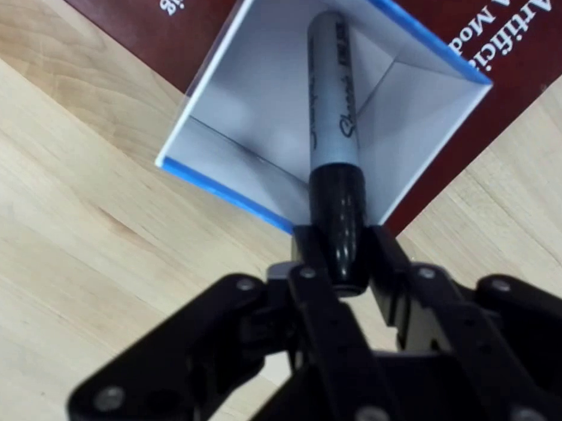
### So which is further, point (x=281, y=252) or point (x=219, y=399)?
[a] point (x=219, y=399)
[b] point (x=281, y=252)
[b]

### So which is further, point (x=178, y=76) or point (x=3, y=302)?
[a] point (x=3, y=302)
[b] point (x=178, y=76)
[a]

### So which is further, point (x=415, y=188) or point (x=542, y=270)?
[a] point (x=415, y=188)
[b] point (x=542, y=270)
[b]

